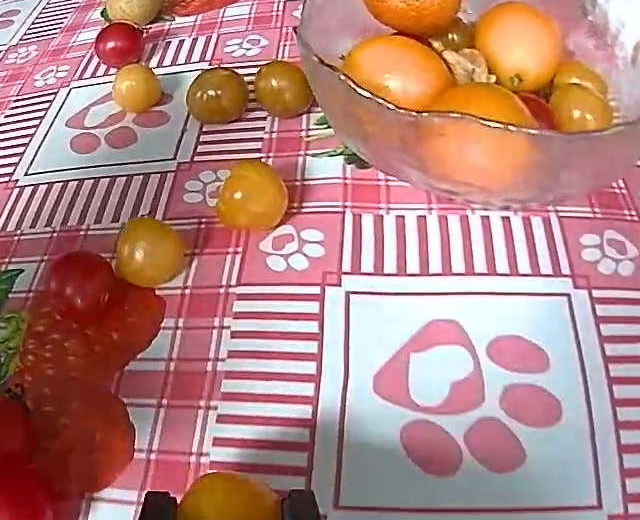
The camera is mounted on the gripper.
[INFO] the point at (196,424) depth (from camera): 150mm.
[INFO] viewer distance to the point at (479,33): 207mm.
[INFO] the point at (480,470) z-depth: 137mm.
